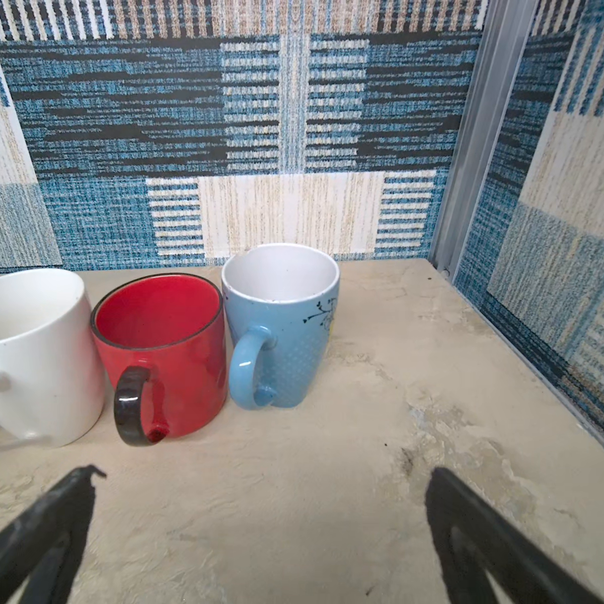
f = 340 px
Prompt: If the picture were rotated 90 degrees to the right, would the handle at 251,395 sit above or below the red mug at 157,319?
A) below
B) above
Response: A

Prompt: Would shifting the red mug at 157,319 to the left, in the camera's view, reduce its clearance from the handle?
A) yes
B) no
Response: B

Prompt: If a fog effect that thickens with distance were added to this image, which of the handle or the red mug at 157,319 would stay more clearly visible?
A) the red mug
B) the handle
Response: B

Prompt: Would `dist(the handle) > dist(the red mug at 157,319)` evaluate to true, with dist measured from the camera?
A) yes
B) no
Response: B

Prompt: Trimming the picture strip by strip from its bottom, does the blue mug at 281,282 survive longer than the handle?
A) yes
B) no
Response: A

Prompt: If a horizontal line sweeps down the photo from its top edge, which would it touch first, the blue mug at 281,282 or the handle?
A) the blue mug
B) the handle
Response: A

